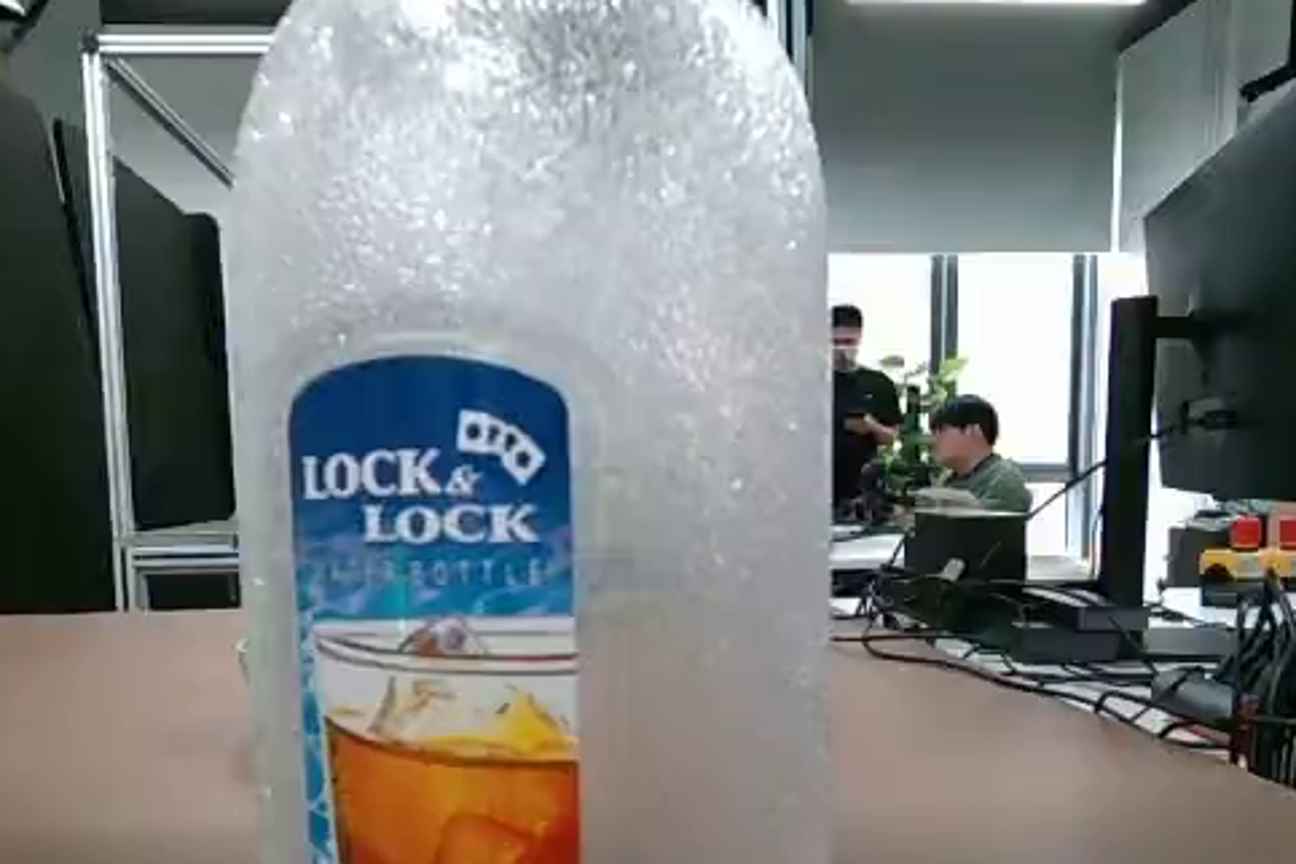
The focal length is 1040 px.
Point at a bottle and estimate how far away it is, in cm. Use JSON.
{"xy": [529, 221], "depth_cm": 12.0}
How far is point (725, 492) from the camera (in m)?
0.130
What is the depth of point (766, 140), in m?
0.132
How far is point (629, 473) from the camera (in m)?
0.123
